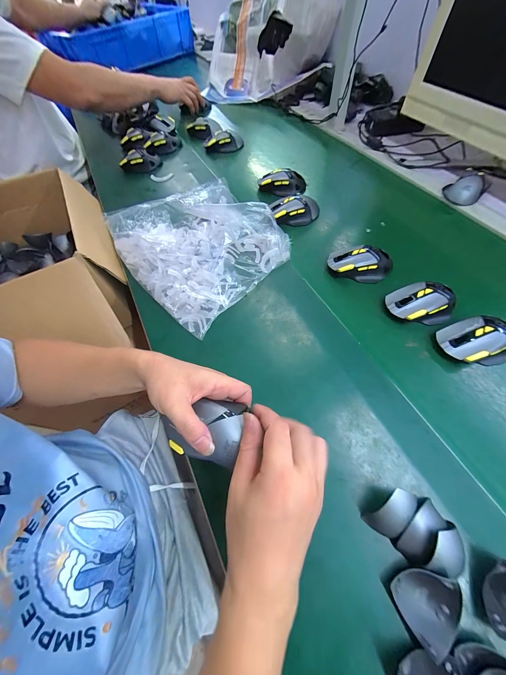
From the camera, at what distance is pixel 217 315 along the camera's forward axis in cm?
40.9

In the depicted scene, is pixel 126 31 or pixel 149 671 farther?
pixel 126 31

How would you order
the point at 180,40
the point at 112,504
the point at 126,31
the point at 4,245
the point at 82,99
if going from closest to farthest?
the point at 112,504 → the point at 4,245 → the point at 82,99 → the point at 126,31 → the point at 180,40

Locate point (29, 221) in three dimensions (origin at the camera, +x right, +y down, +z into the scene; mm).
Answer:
(-580, -300, 612)

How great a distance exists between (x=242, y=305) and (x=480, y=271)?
21.02 inches

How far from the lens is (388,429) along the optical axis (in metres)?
0.32

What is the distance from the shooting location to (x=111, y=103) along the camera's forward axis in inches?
30.20

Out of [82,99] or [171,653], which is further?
[82,99]

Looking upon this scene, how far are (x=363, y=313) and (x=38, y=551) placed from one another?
50.9 cm

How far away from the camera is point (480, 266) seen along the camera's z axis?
1.693ft

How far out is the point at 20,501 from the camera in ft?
0.75

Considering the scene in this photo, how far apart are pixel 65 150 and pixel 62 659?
4.052ft

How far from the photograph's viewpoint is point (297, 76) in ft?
2.88

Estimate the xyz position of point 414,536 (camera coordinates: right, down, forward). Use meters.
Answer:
(0.168, 0.206, 0.245)

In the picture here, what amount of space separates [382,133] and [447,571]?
957 millimetres

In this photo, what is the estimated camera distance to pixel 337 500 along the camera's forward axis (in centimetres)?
28.3

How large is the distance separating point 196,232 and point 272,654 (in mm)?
572

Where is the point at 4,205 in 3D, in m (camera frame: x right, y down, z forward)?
(-0.610, -0.323, 0.580)

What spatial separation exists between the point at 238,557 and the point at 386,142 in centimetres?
97.3

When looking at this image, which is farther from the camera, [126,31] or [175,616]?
[126,31]

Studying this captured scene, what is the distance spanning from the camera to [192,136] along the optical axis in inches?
31.05

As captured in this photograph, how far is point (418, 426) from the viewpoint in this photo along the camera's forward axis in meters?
0.32

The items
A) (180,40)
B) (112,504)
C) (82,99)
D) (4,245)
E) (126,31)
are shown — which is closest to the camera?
(112,504)
